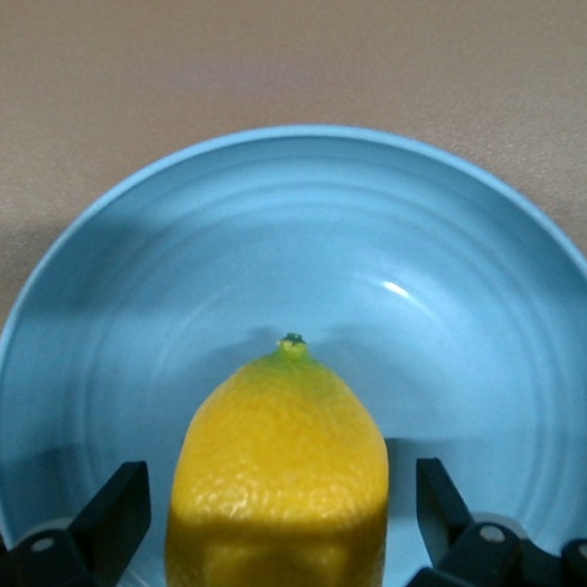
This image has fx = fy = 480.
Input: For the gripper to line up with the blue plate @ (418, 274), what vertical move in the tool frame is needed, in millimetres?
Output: up by 68 millimeters
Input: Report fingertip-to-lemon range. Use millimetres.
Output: 56 millimeters
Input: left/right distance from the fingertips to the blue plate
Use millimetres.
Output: right by 44 millimeters
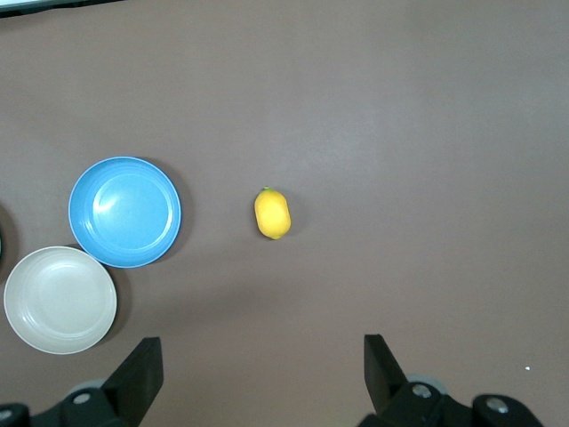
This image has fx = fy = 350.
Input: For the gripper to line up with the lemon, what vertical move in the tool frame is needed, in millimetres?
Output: up by 22 millimeters
